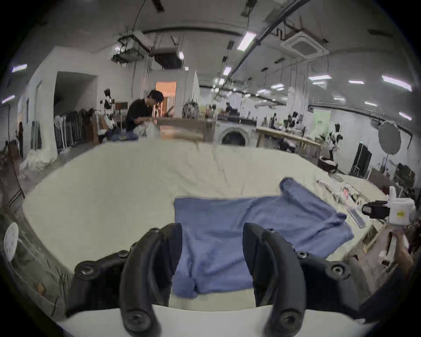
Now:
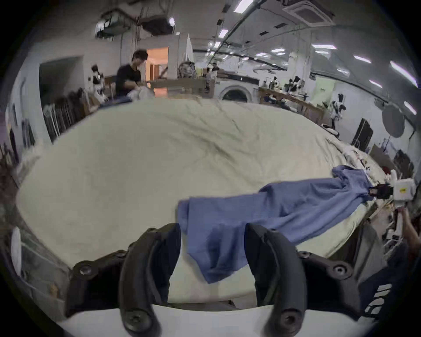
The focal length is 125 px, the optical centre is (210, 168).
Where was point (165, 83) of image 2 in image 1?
[170, 121]
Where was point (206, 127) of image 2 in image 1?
[197, 180]
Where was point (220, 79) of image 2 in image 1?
[220, 122]
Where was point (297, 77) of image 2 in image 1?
[295, 113]
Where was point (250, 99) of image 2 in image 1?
[248, 141]
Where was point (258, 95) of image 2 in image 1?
[256, 136]
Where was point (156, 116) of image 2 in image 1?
[156, 163]
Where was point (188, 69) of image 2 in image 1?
[192, 109]
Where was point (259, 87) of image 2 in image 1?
[257, 128]
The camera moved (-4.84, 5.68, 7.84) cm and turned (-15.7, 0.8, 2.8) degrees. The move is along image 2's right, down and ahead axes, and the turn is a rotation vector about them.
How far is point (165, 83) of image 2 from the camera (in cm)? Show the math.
Same point in image 1: (170, 121)
Lens distortion: too large to triangulate
Depth by eye ≈ 129.1 cm
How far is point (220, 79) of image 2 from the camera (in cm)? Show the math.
Same point in image 1: (220, 122)
Lens distortion: too large to triangulate
Depth by eye ≈ 127.9 cm
